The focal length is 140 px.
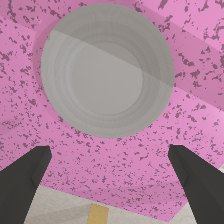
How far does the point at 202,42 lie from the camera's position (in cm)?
21.6

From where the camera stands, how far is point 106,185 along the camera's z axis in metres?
0.398

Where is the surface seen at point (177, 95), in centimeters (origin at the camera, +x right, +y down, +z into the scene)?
(12.0, -3.0, 25.8)

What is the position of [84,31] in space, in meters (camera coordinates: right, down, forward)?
(-0.043, -0.124, 0.219)

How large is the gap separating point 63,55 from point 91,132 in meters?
0.155

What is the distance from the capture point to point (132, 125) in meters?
0.280

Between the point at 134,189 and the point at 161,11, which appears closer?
the point at 161,11

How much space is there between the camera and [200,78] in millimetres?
240

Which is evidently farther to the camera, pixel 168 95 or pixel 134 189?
pixel 134 189

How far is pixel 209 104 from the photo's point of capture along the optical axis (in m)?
0.258

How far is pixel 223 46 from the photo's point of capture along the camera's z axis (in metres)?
0.215

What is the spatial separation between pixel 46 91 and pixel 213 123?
0.323 meters

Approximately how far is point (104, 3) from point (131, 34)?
0.054m

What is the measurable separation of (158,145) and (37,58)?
0.988 ft

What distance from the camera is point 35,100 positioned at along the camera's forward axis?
0.984 ft

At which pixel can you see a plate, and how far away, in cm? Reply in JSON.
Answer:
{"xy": [107, 70], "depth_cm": 24.9}

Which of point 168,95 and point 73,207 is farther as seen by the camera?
point 73,207

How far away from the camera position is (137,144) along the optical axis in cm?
31.9
